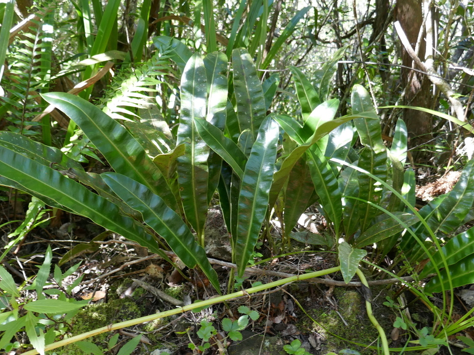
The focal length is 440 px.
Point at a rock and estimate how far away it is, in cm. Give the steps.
Position in the image: (257, 351)
Edges: (228, 354), (282, 347)
Size in pixels = sqrt((282 - 228)**2 + (354 - 347)**2) = 54 px
Real size ~ 9.5 cm
Distance from the camera = focal length * real size / size in pixels = 440 * 9.5 / 54 = 77.4 cm
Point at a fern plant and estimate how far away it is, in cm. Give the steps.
Position in the image: (28, 80)
Edges: (23, 134), (35, 21)
Size in pixels = sqrt((35 - 23)**2 + (134 - 21)**2) = 114 px
Real size ~ 23.9 cm
Distance from the camera = focal length * real size / size in pixels = 440 * 23.9 / 114 = 92.2 cm
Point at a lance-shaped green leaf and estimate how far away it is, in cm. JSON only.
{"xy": [58, 190], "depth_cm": 67.1}
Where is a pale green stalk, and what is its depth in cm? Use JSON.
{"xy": [123, 325], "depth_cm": 69.9}
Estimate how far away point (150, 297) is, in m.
0.854
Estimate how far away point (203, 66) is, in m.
0.815
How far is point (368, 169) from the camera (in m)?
0.833
